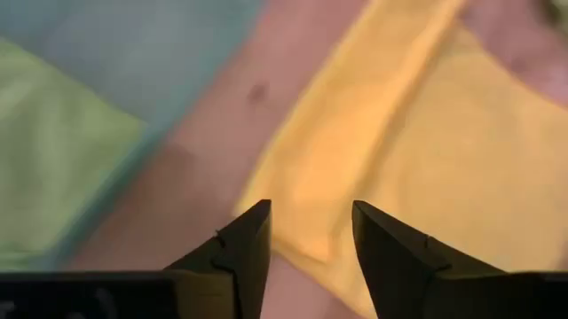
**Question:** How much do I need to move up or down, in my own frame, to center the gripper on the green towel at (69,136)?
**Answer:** 19 mm up

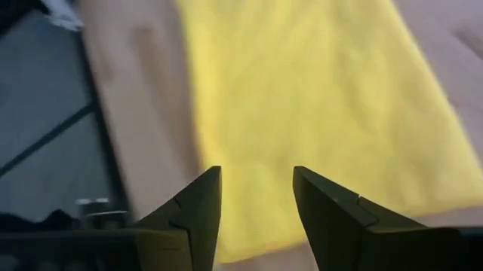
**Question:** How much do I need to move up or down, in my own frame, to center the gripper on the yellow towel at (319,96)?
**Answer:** 12 mm up

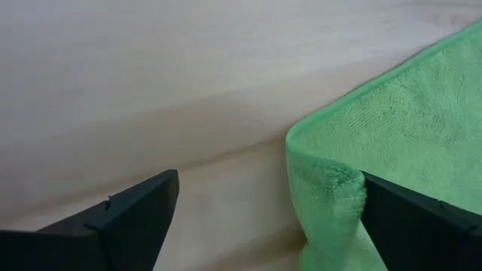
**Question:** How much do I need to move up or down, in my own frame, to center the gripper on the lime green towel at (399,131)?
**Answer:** 6 mm up

